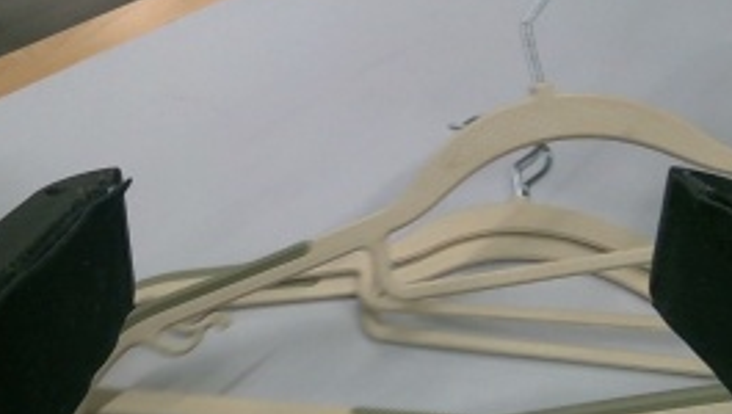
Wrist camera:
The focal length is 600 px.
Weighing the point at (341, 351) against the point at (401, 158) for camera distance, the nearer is the point at (341, 351).
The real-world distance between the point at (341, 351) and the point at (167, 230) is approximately 12 centimeters.
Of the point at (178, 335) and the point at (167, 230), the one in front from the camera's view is the point at (178, 335).
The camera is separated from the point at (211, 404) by 25 centimeters.
